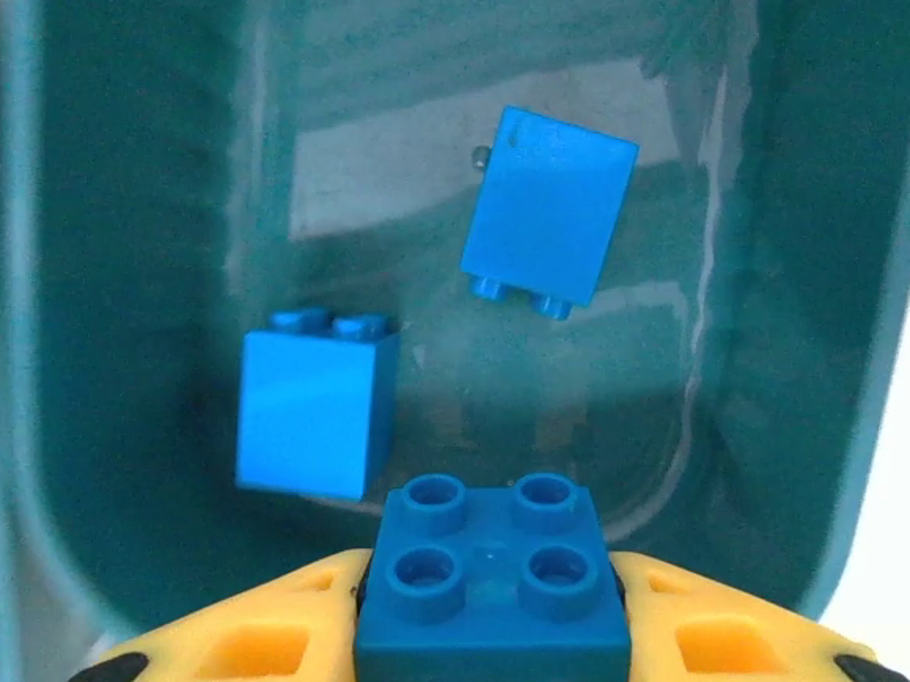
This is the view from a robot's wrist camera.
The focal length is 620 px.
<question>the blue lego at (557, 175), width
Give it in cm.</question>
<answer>It measures about 3.1 cm.</answer>
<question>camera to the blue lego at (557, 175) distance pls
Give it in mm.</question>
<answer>Its depth is about 140 mm.</answer>
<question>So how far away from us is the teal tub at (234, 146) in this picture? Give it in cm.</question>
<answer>Looks like 16.8 cm.</answer>
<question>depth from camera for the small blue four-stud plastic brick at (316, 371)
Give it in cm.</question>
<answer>Its depth is about 14.7 cm.</answer>
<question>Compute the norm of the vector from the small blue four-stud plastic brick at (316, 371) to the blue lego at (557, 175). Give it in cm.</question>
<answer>Somewhere around 7.2 cm.</answer>
